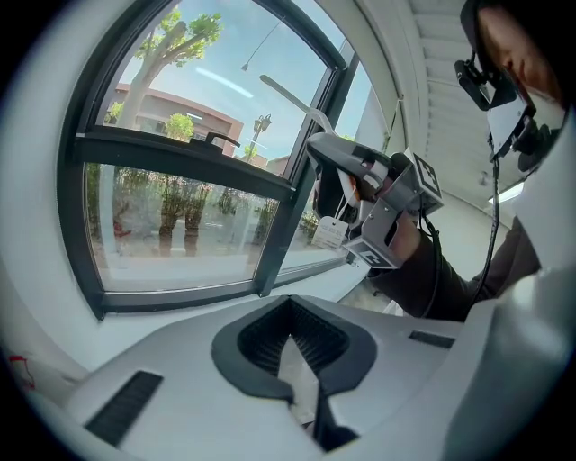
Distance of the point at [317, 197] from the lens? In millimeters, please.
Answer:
184 mm
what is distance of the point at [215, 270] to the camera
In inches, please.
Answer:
28.9 in
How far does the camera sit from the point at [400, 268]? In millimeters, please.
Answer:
148 mm
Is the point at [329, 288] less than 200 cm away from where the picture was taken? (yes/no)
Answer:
Yes
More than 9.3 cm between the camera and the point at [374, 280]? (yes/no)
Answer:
Yes
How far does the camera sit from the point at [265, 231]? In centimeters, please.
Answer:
84.2 cm
